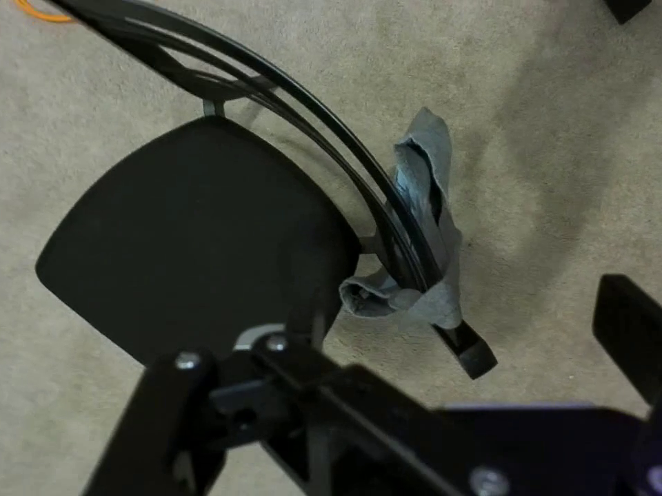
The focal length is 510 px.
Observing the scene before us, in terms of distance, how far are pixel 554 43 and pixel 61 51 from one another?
3.758 feet

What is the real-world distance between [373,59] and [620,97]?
1.936 ft

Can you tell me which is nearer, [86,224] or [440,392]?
[86,224]

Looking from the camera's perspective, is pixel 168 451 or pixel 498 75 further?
pixel 498 75

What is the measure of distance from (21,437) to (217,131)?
128.4cm

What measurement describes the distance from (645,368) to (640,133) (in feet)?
4.17

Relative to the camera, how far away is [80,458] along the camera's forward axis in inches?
61.38

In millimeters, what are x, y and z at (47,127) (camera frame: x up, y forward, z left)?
(294, 1289, 689)

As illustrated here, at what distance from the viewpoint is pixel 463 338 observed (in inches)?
15.73

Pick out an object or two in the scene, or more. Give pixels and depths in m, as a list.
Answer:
- bag (437, 296): 0.386 m

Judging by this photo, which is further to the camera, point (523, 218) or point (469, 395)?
point (469, 395)

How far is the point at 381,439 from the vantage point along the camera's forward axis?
0.08 metres

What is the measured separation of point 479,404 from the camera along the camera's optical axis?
55.54 inches

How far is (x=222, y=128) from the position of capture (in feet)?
2.66

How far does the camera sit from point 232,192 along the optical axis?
80.0 cm

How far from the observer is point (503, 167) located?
122.1cm

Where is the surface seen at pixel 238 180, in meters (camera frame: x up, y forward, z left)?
(0.104, 0.797, 0.143)

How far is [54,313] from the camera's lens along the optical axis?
1.43 metres
